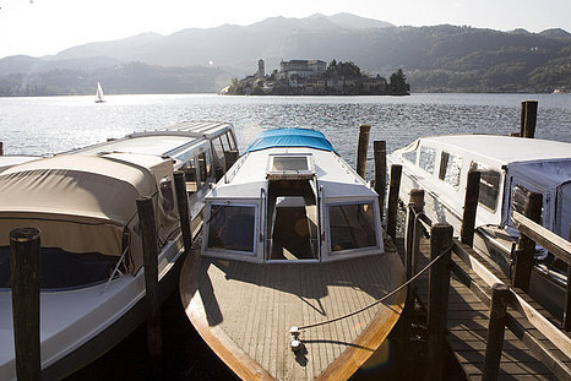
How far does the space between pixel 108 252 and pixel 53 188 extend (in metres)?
1.58

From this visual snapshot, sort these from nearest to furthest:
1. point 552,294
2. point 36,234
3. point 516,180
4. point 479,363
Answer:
point 36,234
point 479,363
point 552,294
point 516,180

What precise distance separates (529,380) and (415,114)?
211 feet

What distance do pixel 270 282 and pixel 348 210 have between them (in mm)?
2197

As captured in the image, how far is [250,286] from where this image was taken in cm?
720

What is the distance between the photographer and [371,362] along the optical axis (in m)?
5.97

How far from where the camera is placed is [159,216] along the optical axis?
9.24 metres

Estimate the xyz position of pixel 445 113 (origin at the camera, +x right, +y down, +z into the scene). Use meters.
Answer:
(25.77, -12.43, 67.64)

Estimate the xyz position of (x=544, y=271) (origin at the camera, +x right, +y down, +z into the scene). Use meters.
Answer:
(4.64, 1.45, 7.49)

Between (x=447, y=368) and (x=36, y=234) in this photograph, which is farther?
(x=447, y=368)

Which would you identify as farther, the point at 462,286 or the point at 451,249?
the point at 462,286

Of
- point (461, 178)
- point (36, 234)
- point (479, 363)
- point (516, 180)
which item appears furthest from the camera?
point (461, 178)

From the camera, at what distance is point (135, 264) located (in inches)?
293

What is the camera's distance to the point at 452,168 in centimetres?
1260

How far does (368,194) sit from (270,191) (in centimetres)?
228

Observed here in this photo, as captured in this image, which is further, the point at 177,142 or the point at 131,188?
the point at 177,142

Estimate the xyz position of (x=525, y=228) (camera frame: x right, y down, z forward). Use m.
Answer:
(3.75, 0.59, 6.55)

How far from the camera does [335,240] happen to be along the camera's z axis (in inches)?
319

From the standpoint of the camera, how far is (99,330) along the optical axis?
6368mm

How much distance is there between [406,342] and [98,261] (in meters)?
5.79

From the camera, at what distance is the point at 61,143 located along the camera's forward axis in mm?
43889

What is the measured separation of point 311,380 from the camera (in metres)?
5.11

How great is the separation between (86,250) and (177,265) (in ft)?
9.28
